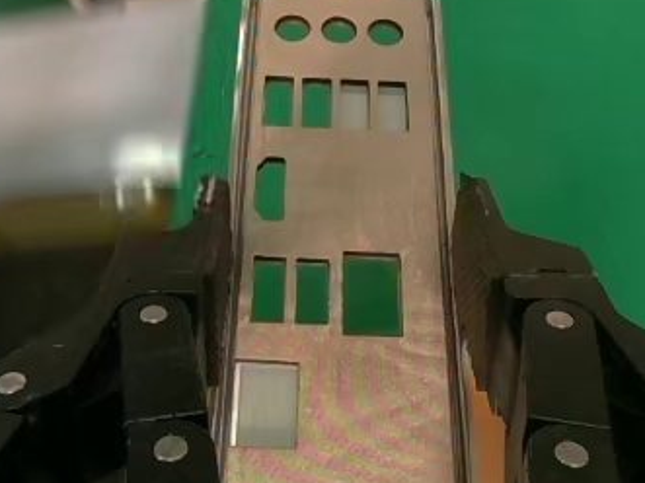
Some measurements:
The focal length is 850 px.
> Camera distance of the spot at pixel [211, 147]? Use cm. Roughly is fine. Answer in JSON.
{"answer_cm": 56}
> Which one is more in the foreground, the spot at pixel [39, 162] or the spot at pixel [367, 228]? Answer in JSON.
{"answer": "spot at pixel [367, 228]"}
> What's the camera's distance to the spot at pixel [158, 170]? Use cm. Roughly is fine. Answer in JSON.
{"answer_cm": 71}
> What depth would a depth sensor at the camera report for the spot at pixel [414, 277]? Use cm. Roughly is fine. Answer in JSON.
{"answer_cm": 17}
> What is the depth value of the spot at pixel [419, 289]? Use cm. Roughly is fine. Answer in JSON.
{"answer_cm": 17}
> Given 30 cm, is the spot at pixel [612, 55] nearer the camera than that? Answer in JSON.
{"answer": false}
